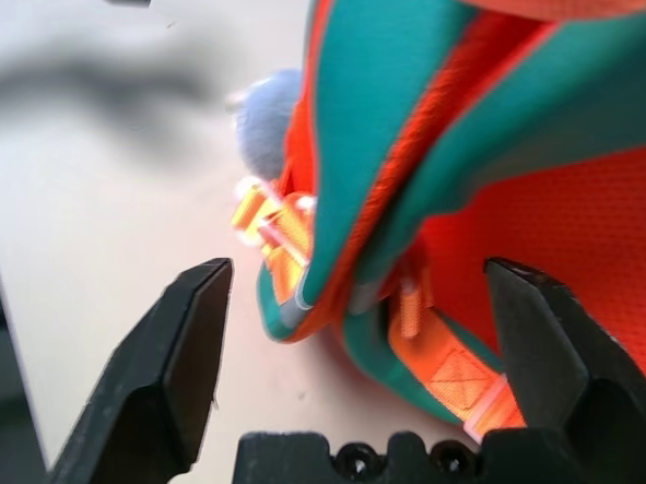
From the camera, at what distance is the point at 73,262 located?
0.28m

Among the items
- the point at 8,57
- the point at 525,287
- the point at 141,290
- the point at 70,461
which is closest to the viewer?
the point at 70,461

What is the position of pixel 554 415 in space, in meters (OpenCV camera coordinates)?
(0.045, 0.034, 0.083)

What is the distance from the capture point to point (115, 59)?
411 millimetres

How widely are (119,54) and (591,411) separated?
1.543ft

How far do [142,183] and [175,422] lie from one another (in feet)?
0.91

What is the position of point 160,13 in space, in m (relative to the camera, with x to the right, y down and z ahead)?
(-0.172, -0.242, 0.455)

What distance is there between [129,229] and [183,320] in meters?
0.23

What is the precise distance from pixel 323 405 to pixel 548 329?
169 mm

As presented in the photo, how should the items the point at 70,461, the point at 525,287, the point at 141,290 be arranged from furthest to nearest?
the point at 141,290 > the point at 525,287 > the point at 70,461

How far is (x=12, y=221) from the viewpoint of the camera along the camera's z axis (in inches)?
12.02

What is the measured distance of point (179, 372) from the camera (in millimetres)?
82

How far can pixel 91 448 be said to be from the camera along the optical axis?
0.205 feet

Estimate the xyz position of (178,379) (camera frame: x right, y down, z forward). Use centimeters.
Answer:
(-2.8, 2.6, 8.2)

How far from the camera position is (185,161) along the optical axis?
335mm

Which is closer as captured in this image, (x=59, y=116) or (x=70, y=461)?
(x=70, y=461)

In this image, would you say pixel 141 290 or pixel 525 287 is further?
pixel 141 290

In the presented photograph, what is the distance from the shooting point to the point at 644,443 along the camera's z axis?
0.205 feet

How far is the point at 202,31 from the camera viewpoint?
17.17 inches

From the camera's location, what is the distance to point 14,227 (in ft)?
0.99

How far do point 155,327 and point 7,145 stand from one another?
0.35 meters

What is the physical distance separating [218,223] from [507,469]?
26.8cm
